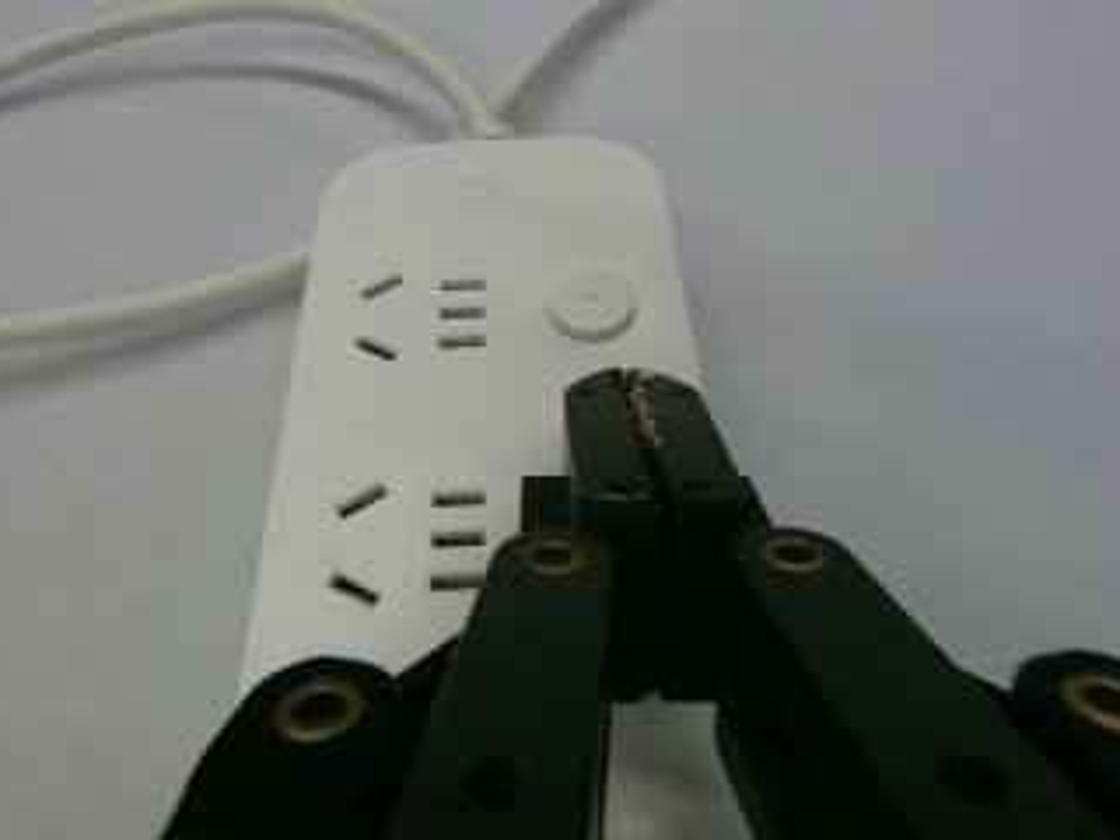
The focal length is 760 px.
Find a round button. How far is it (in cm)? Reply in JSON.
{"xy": [596, 306], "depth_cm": 12.1}
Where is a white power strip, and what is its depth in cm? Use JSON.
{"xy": [470, 390], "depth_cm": 11.5}
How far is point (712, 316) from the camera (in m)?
0.163
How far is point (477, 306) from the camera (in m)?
0.125
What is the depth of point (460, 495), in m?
0.107
